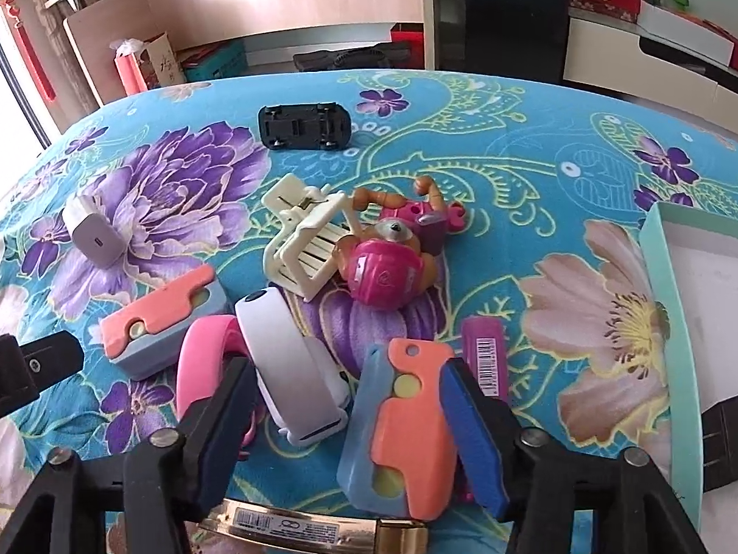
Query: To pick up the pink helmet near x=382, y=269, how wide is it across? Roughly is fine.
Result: About 3 cm, judging by the image.
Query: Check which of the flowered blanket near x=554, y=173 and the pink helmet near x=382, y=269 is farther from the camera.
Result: The flowered blanket, it's more distant.
